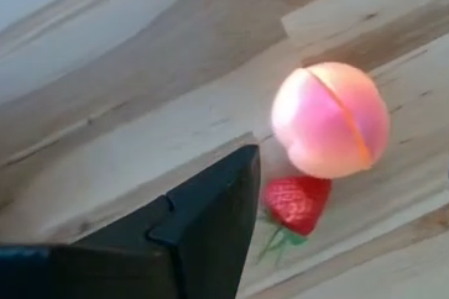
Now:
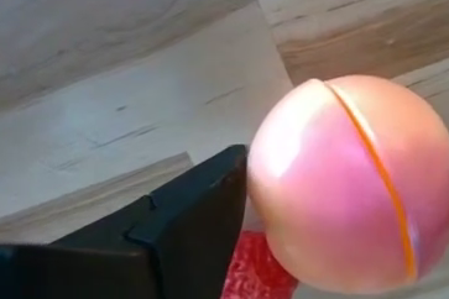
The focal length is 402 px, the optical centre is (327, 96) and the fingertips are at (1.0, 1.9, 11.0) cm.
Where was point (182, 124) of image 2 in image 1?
[247, 113]
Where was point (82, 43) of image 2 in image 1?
[186, 71]
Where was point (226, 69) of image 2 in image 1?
[272, 78]
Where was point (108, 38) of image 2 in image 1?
[202, 66]
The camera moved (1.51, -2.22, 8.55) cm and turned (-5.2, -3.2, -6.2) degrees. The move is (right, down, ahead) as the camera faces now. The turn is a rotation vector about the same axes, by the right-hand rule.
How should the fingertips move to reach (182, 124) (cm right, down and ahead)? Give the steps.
Match in image 1: (247, 113)
Lens distortion: small
With the camera's turn undone = (247, 113) rotated by (5.2, 3.2, 6.2) degrees = (271, 69)
Disparity in x = 271 - 182 = 89 px
Pixels from centre = 271 - 327 = -56 px
Depth = (focal length * move right - pixels from centre * move ahead) / disparity = (402 * 1.51 - (-56) * 8.55) / 89 = (607.02 - (-478.8)) / 89 = 1085.82 / 89 = 12.2 cm
Right of the camera = (x - centre x) * depth / focal length = (182 - 327) * 12.2 / 402 = -4.4 cm
Down from the camera = (y - centre y) * depth / focal length = (124 - 96) * 12.2 / 402 = 0.8 cm
Offset = (right, down, depth) - fingertips = (-4.4, 0.8, 12.2) - (1.0, 1.9, 11.0) = (-5.4, -1.1, 1.2) cm
If I closed now, would that point be between the fingertips? no
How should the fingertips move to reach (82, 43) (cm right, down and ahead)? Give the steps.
Match in image 1: (186, 71)
Lens distortion: small
With the camera's turn undone = (186, 71) rotated by (5.2, 3.2, 6.2) degrees = (215, 21)
Disparity in x = 215 - 82 = 133 px
Pixels from centre = 215 - 327 = -112 px
Depth = (focal length * move right - pixels from centre * move ahead) / disparity = (402 * 1.51 - (-112) * 8.55) / 133 = (607.02 - (-957.6)) / 133 = 1564.62 / 133 = 11.8 cm
Right of the camera = (x - centre x) * depth / focal length = (82 - 327) * 11.8 / 402 = -7.2 cm
Down from the camera = (y - centre y) * depth / focal length = (43 - 96) * 11.8 / 402 = -1.6 cm
Offset = (right, down, depth) - fingertips = (-7.2, -1.6, 11.8) - (1.0, 1.9, 11.0) = (-8.2, -3.5, 0.8) cm
If I closed now, would that point be between the fingertips? no
